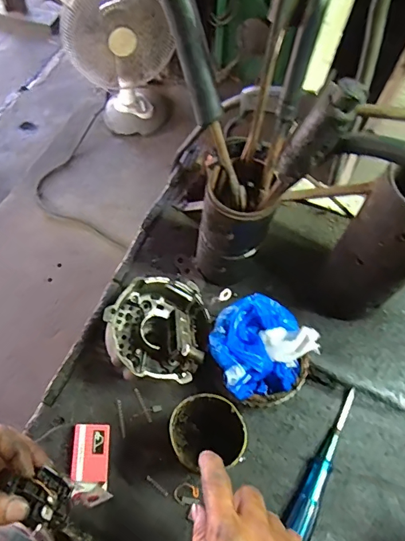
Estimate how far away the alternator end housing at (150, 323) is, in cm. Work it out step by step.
Edges: (158, 276), (158, 380)
Physical size ~ 12.7 cm
Size in the image = 380 - 276 = 104 px
Focal length ~ 420 px
Depth = focal length * physical size / size in the image = 420 * 12.7 / 104 = 51.3 cm
